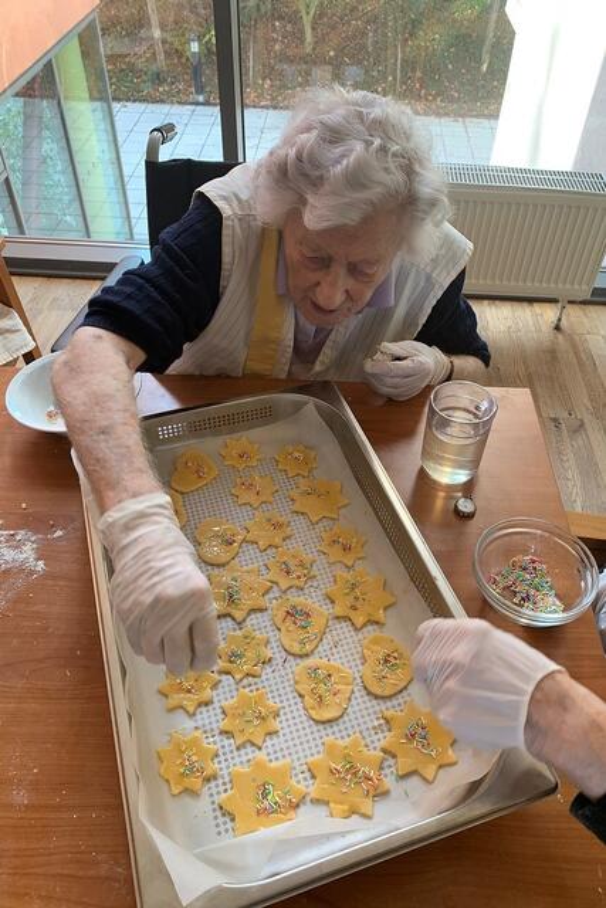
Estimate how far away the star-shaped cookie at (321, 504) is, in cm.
119.8
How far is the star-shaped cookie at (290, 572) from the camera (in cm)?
110.6
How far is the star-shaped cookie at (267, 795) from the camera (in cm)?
85.6
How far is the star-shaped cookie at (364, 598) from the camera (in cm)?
107.1
